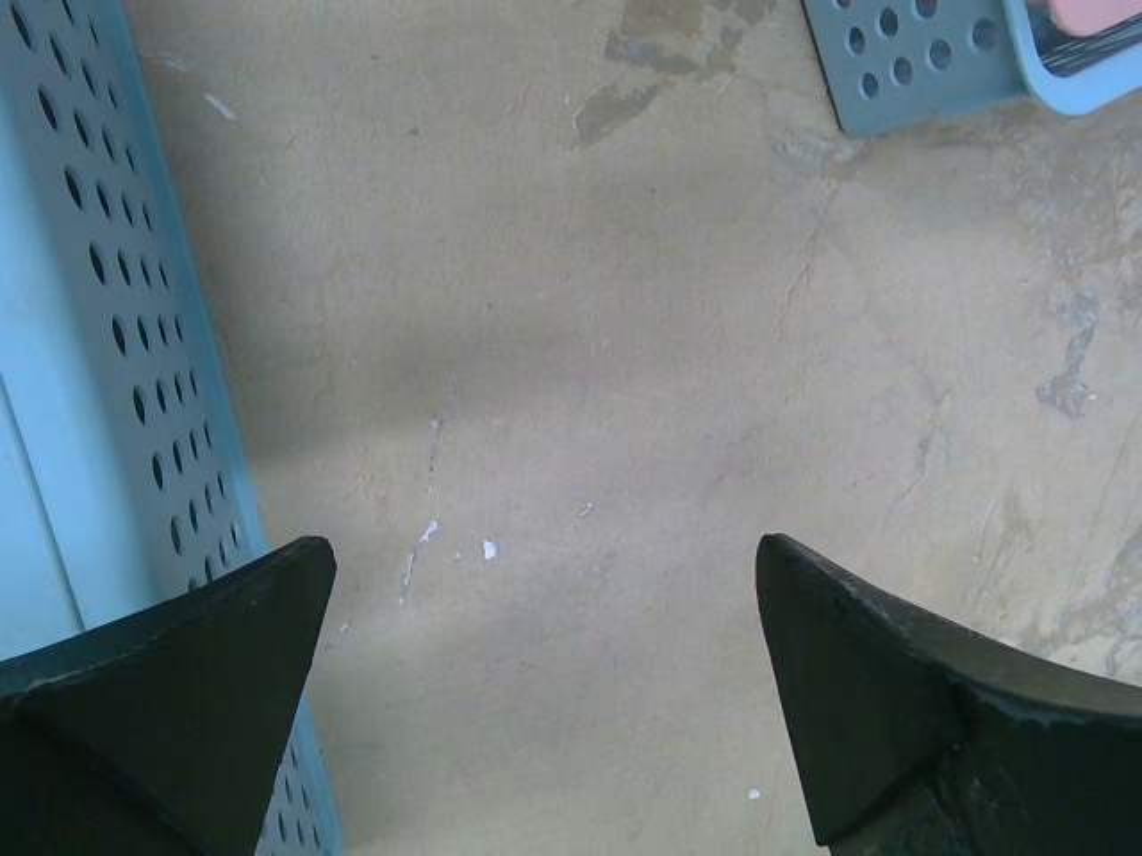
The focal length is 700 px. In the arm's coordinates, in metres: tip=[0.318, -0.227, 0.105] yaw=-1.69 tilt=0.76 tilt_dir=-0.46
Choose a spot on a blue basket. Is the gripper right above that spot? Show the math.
Blue basket: at (129, 507)
Going straight down, the gripper lands at: (471, 475)
Gap right in the image ≈ -0.078 m
Gap up in the image ≈ 0.013 m (measured parallel to the ground, though from here the point appears below the landing spot)
Image right, in the arm's axes = (cos(yaw), sin(yaw)) = (cos(-1.69), sin(-1.69)) = (-0.119, -0.993)
Image up, in the arm's axes = (-sin(yaw), cos(yaw)) = (0.993, -0.119)
Move = gap right × image right + gap up × image up = -0.078 × (-0.119, -0.993) + 0.013 × (0.993, -0.119) = (0.022, 0.076) m
Target = tip + move = (0.318, -0.227) + (0.022, 0.076) = (0.340, -0.151) m
Length of the move = √(0.022² + 0.076²) = 0.079 m
Lined up (within 0.02 m)? 0.079 ≥ 0.02, so no
